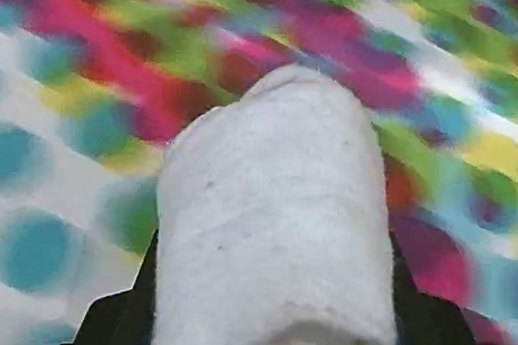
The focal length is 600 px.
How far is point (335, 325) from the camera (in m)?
0.08
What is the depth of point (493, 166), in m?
0.17
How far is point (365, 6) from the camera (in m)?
0.21
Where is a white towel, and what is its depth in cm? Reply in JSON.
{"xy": [272, 336], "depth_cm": 7.5}
